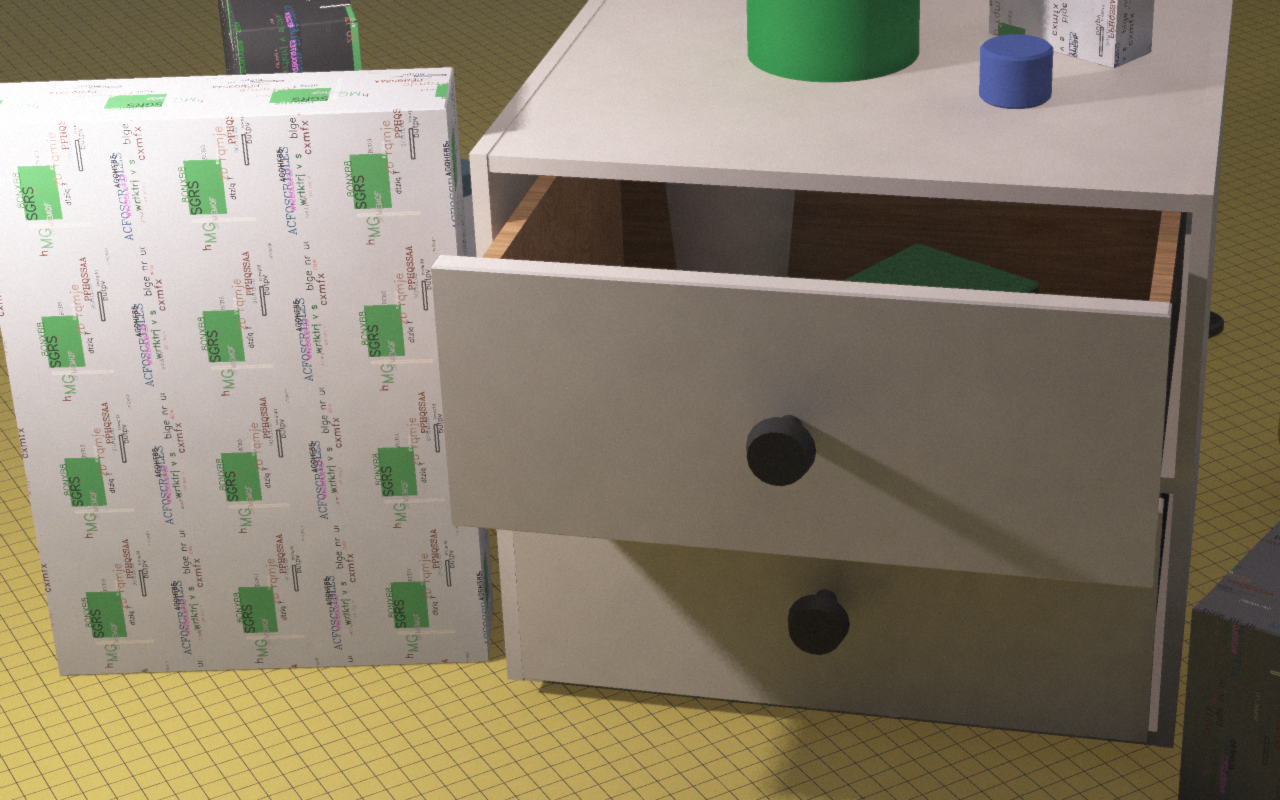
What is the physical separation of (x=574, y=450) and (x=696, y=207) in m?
0.196

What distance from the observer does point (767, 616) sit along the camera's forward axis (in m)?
1.152

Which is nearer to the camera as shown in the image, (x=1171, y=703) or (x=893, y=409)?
(x=893, y=409)

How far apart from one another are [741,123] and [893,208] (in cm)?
15.5

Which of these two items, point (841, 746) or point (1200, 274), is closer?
point (1200, 274)

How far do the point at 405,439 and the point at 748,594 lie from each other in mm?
174

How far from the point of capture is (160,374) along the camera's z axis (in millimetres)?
1158

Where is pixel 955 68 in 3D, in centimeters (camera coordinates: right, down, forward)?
(14.5, -15.2, 116.5)

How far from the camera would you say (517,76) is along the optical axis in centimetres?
196.0

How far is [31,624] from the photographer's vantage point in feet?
4.189

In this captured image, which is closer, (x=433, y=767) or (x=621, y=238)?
(x=433, y=767)

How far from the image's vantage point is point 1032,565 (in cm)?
101.3

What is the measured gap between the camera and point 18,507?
1.384 meters

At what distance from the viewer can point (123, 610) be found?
1.216 m

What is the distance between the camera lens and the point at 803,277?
1273mm

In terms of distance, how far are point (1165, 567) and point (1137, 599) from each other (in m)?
0.174

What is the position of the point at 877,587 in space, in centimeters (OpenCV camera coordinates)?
(10.6, 8.4, 113.1)
